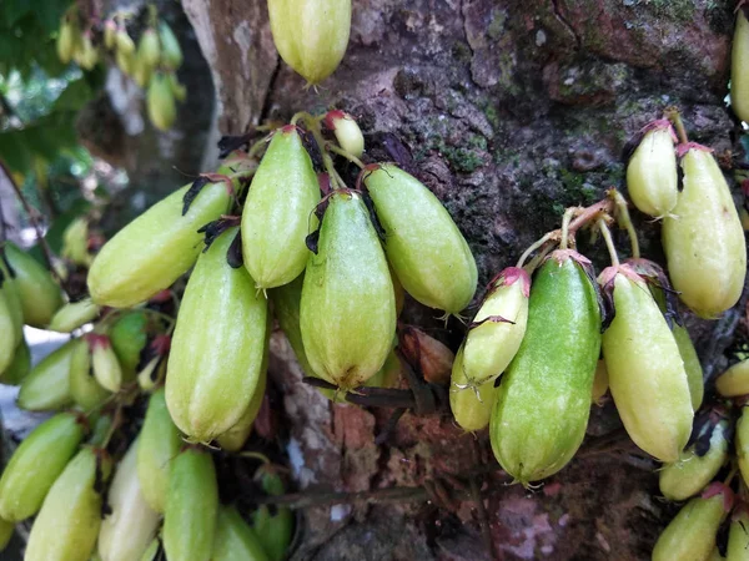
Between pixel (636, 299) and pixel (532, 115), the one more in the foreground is pixel (636, 299).
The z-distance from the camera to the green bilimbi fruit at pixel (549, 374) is 287 millimetres.
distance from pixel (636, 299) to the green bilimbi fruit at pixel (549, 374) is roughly 36 millimetres
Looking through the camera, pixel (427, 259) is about 299 millimetres away.
